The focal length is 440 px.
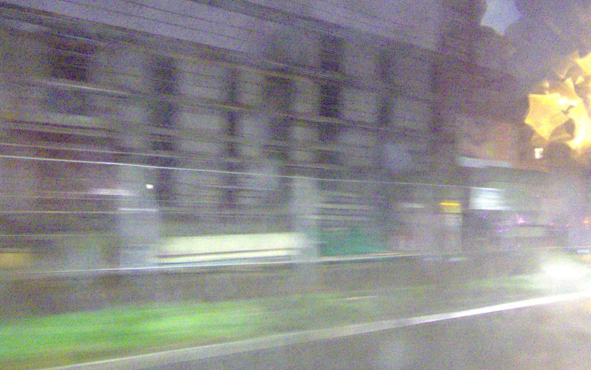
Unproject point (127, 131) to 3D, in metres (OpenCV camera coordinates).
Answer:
(-6.17, -1.90, 17.19)

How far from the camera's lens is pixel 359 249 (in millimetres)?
12135

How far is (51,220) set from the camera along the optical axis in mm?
17588

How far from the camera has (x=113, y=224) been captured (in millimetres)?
17250

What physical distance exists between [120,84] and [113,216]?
4639 mm

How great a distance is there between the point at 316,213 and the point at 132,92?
8115 millimetres

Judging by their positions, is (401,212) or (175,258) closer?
(175,258)

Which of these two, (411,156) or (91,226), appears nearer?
(91,226)

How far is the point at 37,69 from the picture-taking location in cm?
1508

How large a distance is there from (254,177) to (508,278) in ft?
41.3

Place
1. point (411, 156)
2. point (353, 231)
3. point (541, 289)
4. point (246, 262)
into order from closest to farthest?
1. point (541, 289)
2. point (246, 262)
3. point (353, 231)
4. point (411, 156)

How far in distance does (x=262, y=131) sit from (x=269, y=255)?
424 inches

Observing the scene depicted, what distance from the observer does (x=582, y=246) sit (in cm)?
1477

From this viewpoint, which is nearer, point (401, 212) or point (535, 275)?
point (535, 275)

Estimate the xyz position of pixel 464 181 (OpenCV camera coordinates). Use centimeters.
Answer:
(769, -18, 1927)

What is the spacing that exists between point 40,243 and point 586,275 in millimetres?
15739

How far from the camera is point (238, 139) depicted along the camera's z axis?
1906cm

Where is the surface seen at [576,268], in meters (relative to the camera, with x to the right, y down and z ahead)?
(6.54, 1.87, 9.57)

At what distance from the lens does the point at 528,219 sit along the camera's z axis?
53.1 feet

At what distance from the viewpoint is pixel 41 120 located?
1613 cm

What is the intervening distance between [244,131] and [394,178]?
22.1 feet

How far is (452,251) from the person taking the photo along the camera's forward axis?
37.7ft

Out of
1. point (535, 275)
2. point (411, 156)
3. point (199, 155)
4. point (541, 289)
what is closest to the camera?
point (541, 289)
